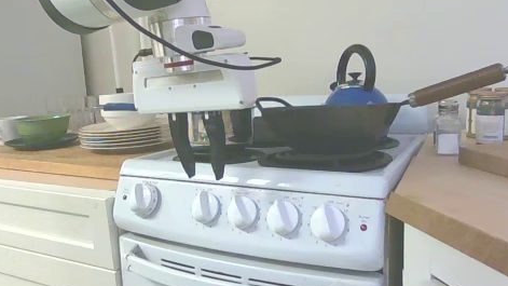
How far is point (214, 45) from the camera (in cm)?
53.4
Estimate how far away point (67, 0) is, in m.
0.51
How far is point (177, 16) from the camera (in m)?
0.55
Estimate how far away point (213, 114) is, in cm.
58.4
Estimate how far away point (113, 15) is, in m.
0.50
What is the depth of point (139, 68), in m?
0.62
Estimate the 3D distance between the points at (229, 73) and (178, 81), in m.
0.09
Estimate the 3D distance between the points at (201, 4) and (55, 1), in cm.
17.8
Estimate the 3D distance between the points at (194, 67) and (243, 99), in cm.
8.5
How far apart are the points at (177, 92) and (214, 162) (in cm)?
11.1
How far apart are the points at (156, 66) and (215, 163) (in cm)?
16.1
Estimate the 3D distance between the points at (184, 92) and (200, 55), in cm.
6.4
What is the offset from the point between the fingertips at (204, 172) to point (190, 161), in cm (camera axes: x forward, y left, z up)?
0.6, 2.2, 1.5
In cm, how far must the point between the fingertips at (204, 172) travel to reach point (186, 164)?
2.9
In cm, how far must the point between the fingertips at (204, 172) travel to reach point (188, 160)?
3.0
